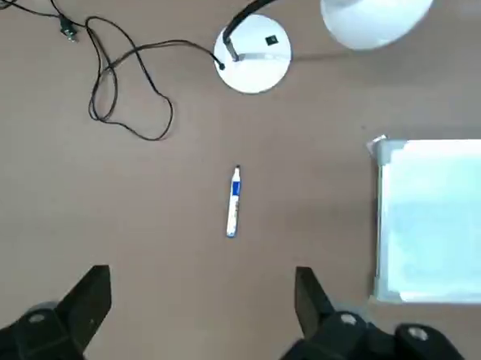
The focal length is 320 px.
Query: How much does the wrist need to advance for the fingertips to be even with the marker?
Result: The gripper's remaining advance to be level with the marker is 42.9 cm.
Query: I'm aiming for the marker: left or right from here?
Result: In this image, the marker sits on the gripper's right.
